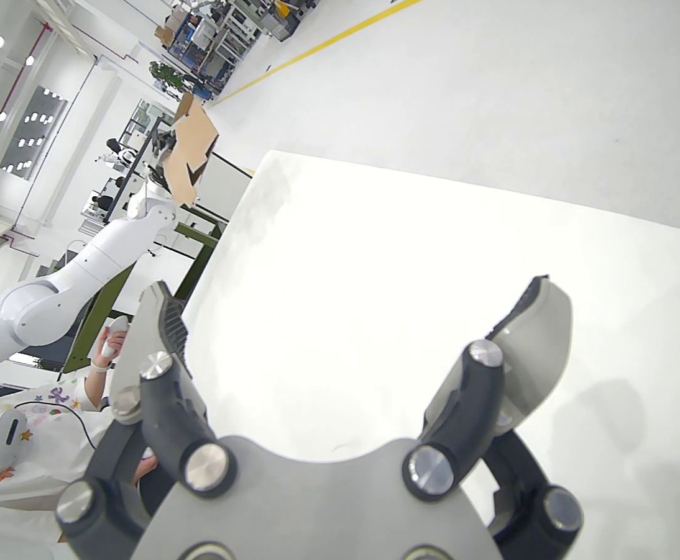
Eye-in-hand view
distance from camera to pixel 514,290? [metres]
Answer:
0.231 m
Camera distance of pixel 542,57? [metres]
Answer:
0.953 m
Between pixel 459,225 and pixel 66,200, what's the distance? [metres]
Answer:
6.307 m
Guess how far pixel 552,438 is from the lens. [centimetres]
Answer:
18.7 cm
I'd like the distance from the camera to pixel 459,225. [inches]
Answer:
11.2 in
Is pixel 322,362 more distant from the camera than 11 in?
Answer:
Yes
